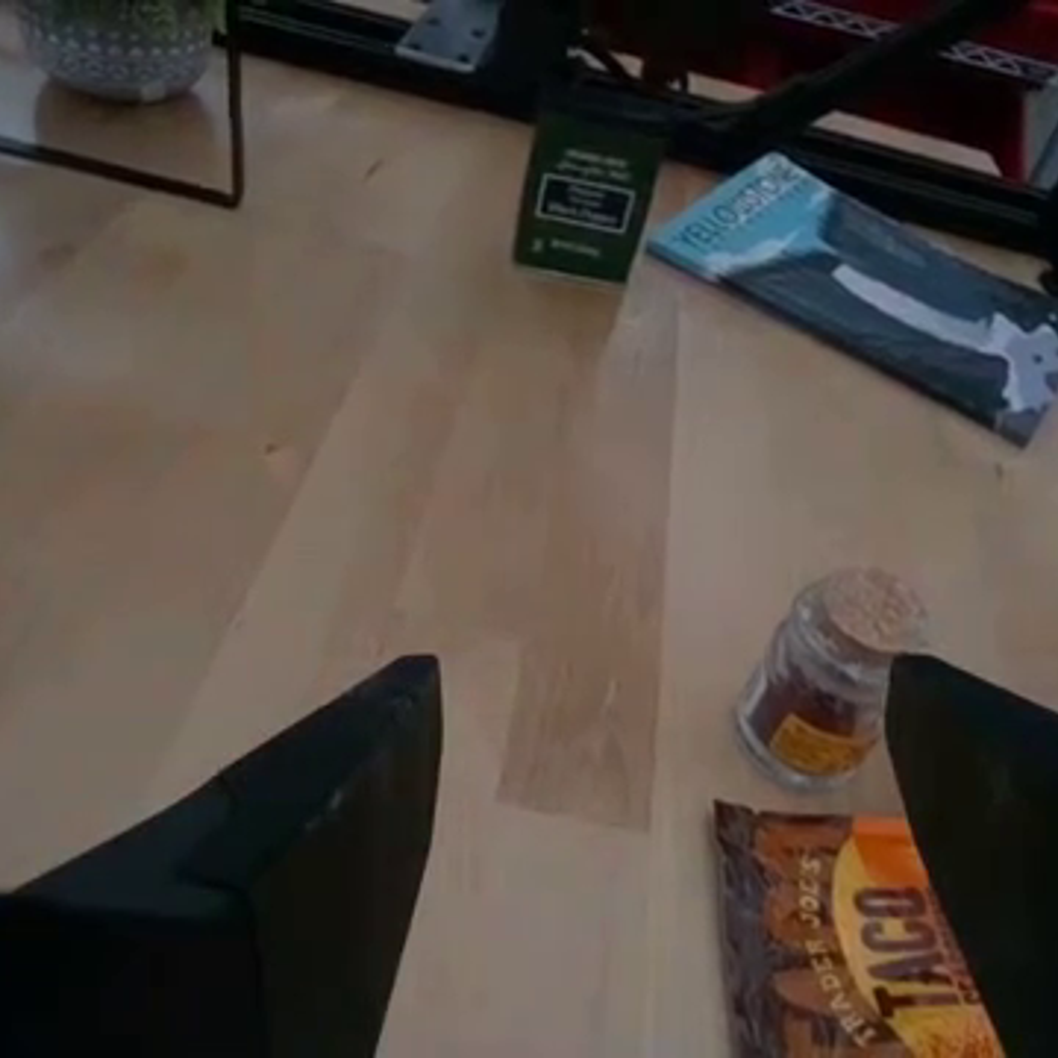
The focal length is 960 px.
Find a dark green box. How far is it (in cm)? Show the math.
Location: (592, 174)
Edge pixels: (569, 275), (604, 120)
Span in pixels = √((604 - 569)² + (275 - 120)²) = 159 px
Physical span ≈ 7.2 cm
Depth = focal length · physical span / span in pixels = 960 · 7.2 / 159 = 43.5 cm
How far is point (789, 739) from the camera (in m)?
0.268
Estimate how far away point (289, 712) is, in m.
0.261
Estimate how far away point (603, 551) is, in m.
0.334
